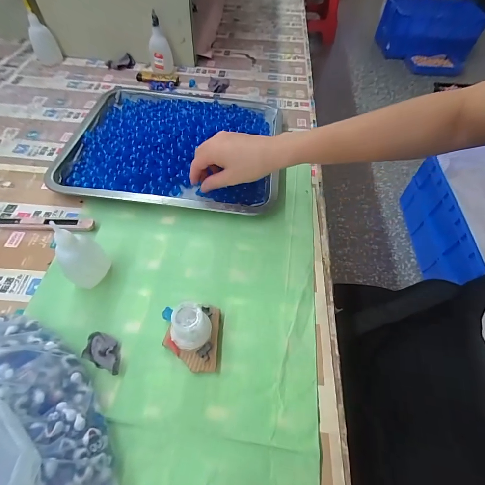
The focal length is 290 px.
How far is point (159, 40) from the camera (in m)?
0.534
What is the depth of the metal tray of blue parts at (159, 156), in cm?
43.4
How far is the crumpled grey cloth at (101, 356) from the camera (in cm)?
27.3
